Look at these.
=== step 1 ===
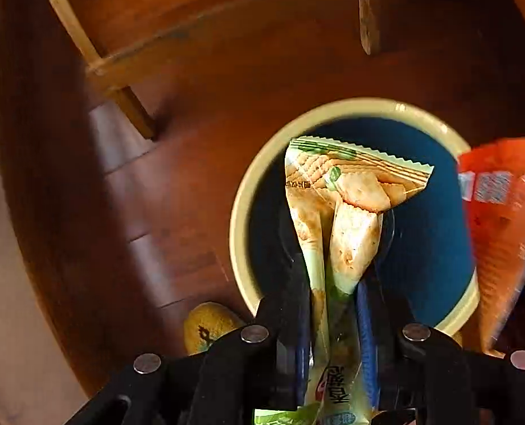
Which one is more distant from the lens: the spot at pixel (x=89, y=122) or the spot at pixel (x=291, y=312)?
The spot at pixel (x=89, y=122)

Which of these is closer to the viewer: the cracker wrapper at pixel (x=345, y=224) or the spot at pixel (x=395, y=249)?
The cracker wrapper at pixel (x=345, y=224)

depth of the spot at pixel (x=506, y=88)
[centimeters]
Approx. 48.3cm

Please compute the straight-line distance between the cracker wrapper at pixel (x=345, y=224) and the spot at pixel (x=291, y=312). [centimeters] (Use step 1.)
Approx. 3.0cm

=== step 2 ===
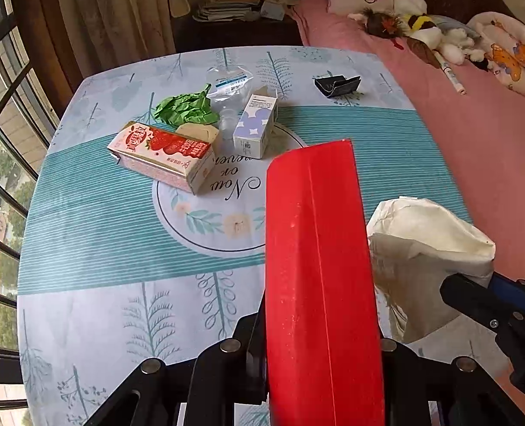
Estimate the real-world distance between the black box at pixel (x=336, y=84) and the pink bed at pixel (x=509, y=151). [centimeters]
Approx. 74.4cm

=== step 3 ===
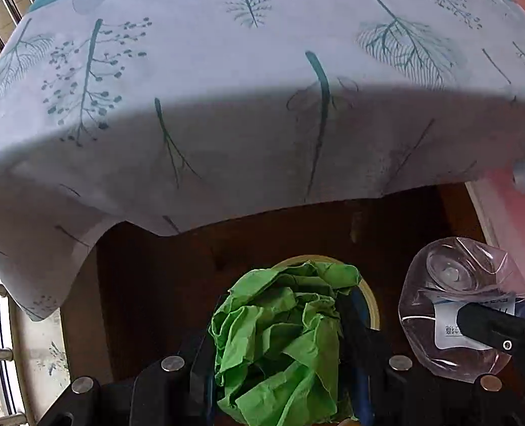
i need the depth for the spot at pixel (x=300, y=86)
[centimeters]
Approx. 16.0cm

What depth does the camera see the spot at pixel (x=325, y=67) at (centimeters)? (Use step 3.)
Approx. 16.7cm

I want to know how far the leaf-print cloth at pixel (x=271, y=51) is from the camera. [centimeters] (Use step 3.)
Approx. 17.0cm

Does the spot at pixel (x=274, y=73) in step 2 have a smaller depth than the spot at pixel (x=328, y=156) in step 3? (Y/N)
N

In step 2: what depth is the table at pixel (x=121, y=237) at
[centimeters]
Approx. 27.7cm

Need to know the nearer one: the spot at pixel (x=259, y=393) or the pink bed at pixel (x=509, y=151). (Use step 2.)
The spot at pixel (x=259, y=393)

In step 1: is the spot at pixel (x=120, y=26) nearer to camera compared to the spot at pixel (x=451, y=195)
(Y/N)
N

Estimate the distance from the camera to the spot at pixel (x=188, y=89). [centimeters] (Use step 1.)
Approx. 53.6cm

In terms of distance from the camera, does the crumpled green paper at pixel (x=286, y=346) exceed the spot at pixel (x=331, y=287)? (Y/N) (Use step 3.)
N

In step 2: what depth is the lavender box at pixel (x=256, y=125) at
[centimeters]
Approx. 30.5cm

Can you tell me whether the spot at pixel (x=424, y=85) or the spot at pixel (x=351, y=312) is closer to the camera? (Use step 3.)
The spot at pixel (x=351, y=312)

